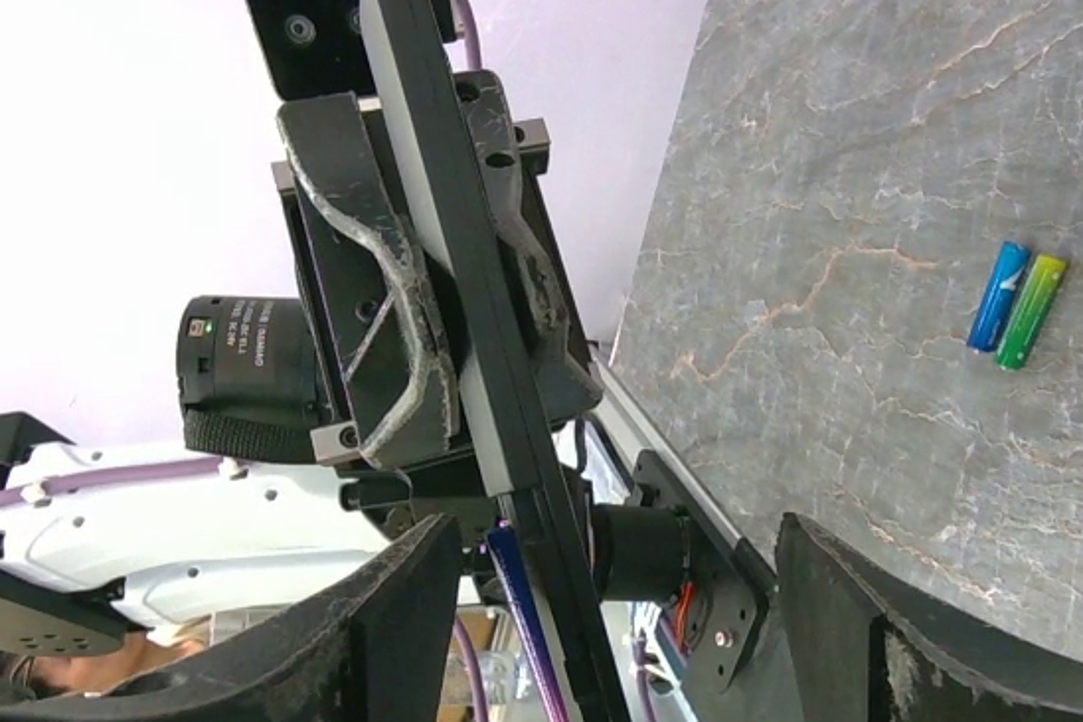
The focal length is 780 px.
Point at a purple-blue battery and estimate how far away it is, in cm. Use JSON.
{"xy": [1000, 291], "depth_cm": 29.8}
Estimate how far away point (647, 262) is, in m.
0.648
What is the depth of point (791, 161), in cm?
46.2
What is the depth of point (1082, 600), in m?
0.262
